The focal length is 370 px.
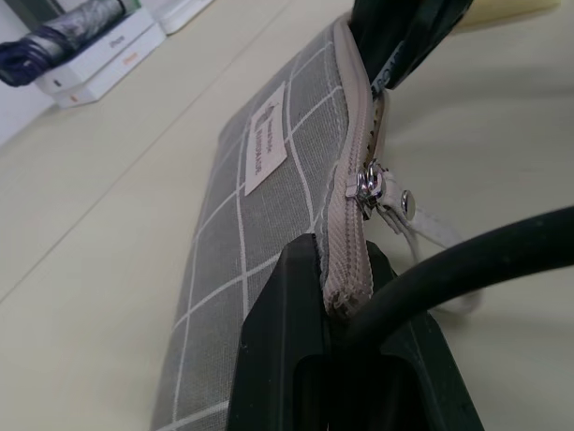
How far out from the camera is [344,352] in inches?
2.37

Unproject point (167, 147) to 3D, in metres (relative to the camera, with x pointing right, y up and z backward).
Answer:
(-0.103, 0.058, -0.316)

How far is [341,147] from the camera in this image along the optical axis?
0.359 feet

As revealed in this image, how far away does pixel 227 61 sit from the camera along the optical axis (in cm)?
40.0

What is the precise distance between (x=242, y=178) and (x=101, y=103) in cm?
40.7

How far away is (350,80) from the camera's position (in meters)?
0.127

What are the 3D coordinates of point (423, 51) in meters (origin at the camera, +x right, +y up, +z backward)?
(0.048, 0.058, -0.128)

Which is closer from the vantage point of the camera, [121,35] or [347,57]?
[347,57]

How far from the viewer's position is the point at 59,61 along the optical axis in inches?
18.45

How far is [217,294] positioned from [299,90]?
0.089 m

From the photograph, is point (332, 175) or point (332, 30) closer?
point (332, 175)

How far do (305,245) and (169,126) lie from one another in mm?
298

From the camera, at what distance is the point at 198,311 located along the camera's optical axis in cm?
13.7

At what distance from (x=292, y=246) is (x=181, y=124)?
288 mm

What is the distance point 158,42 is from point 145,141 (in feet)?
0.982

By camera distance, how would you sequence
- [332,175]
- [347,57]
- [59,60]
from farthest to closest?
[59,60] → [347,57] → [332,175]

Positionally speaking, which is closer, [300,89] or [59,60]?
[300,89]

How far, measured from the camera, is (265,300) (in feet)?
0.225

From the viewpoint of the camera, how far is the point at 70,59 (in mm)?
456

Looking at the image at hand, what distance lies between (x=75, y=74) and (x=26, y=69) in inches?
2.11

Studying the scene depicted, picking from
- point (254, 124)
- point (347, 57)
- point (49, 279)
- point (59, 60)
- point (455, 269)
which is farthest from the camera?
point (59, 60)

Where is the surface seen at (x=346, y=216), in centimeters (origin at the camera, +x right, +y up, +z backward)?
(1.3, 0.0, -8.1)

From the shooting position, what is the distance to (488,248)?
0.158 ft
